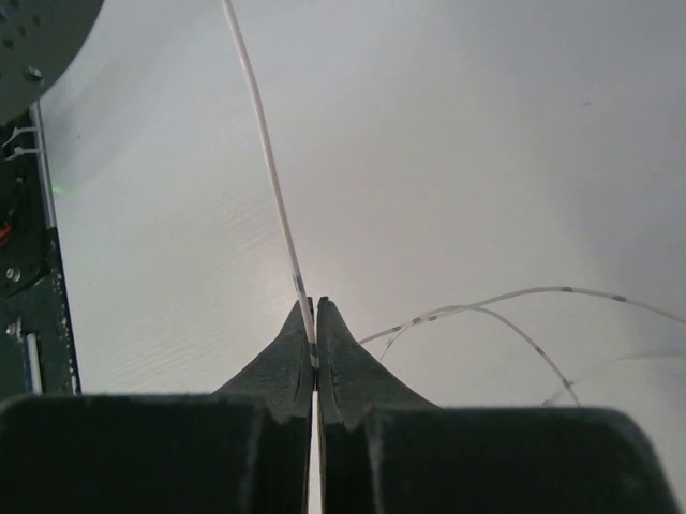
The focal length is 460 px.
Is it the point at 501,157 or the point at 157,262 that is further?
the point at 157,262

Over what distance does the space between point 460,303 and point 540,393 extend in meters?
0.056

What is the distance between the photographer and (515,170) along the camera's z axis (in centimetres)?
24.2

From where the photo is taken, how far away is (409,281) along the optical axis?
0.848 ft

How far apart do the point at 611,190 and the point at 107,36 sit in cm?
44.1

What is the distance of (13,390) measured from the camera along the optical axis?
40.8cm

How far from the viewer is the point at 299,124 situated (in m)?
0.308

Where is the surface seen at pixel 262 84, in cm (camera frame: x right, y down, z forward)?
(-5.8, -12.4, 32.8)

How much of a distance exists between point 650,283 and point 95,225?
39.8 cm

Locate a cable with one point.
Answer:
(265, 150)

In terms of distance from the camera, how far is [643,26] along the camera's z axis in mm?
225

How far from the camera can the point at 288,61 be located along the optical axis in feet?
1.049

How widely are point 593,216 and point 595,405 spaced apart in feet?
0.288

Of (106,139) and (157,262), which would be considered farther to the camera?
(106,139)

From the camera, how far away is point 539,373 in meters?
0.223

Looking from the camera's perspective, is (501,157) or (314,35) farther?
(314,35)

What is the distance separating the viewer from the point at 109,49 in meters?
0.420

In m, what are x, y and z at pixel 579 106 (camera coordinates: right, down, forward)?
(0.116, -0.074, 0.232)
